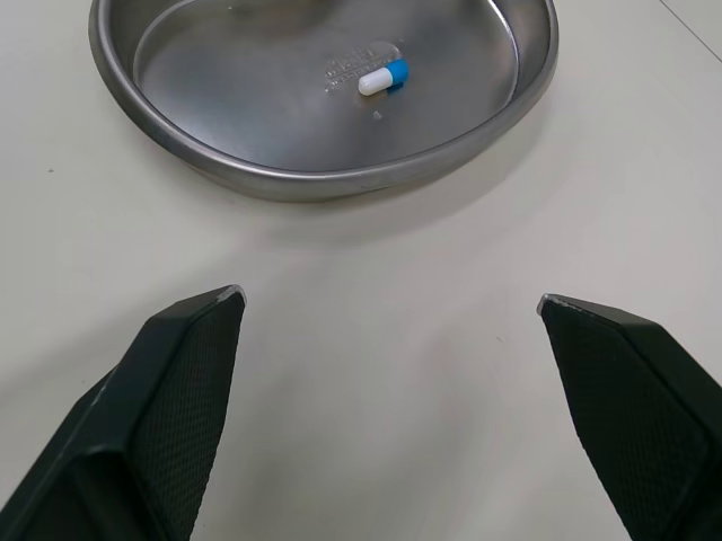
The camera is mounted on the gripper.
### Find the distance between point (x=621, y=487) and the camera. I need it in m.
about 0.073m

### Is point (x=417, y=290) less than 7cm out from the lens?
no

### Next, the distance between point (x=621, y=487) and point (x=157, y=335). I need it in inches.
about 3.2in

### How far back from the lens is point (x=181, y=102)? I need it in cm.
about 14.7cm

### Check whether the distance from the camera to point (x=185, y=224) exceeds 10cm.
yes

